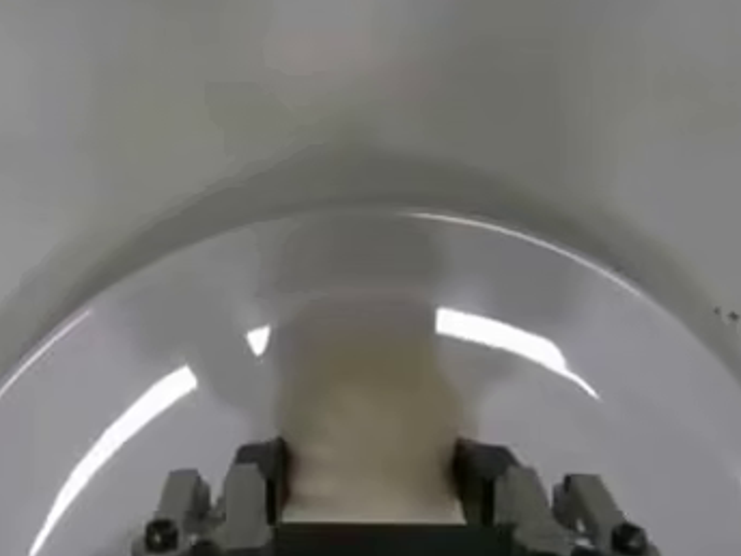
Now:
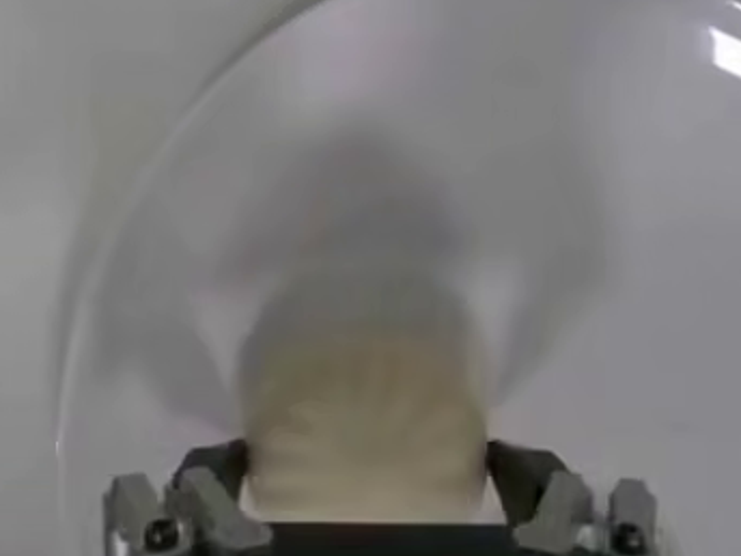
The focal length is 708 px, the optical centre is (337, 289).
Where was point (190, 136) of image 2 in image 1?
[8, 399]
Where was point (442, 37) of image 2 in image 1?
[267, 289]
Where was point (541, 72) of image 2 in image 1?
[372, 316]
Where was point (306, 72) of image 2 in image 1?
[128, 329]
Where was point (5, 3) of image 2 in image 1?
out of view
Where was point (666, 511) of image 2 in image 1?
out of view
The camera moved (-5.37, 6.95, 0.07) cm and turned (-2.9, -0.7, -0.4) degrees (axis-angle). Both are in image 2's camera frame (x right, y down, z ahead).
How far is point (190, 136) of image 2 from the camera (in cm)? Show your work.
Same point in image 1: (8, 399)
Lens distortion: small
With the camera's turn undone = (8, 399) rotated by (2.9, 0.7, 0.4) degrees = (20, 360)
Parallax in y = 360 − 136 = 224 px
Pixels from centre = 360 − 289 = 71 px
Depth = (focal length × move down − pixels from centre × move ahead) ÷ parallax = (708 × 6.95 − 71 × 0.07) ÷ 224 = (4920.6 − 4.97) ÷ 224 = 4915.63 ÷ 224 = 21.9 cm
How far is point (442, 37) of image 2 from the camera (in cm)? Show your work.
Same point in image 1: (267, 289)
Lens distortion: small
With the camera's turn undone = (267, 289) rotated by (2.9, 0.7, 0.4) degrees = (276, 253)
Parallax in y = 253 − 37 = 216 px
Pixels from centre = 253 − 289 = -36 px
Depth = (focal length × move down − pixels from centre × move ahead) ÷ parallax = (708 × 6.95 − (-36) × 0.07) ÷ 216 = (4920.6 − (-2.52)) ÷ 216 = 4923.12 ÷ 216 = 22.8 cm
